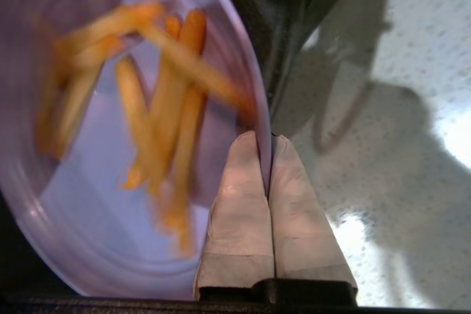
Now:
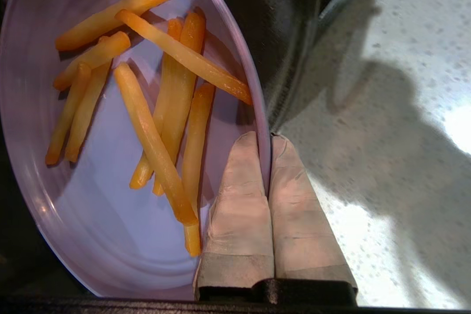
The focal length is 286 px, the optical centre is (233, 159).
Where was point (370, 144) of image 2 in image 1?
[364, 159]
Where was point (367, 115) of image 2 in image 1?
[360, 128]
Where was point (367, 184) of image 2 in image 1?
[361, 204]
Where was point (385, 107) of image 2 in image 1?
[380, 120]
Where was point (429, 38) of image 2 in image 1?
[429, 42]
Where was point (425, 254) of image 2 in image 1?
[426, 283]
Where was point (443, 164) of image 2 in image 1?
[446, 183]
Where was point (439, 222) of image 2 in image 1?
[441, 248]
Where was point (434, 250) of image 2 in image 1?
[436, 278]
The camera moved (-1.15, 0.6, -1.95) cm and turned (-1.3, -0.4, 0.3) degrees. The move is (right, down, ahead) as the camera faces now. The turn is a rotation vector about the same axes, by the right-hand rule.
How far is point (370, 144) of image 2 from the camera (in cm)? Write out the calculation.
Same point in image 1: (364, 159)
Lens distortion: small
Corrected for the turn = (364, 159) rotated by (1.3, 0.4, -0.3) degrees = (366, 152)
Shift in y = 152 - 144 = 8 px, too small to triangulate
Depth by eye: about 18.1 cm
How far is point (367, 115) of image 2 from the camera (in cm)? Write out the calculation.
Same point in image 1: (360, 128)
Lens distortion: small
Corrected for the turn = (360, 128) rotated by (1.3, 0.4, -0.3) degrees = (363, 121)
Shift in y = 121 - 115 = 6 px, too small to triangulate
Depth by eye: about 17.7 cm
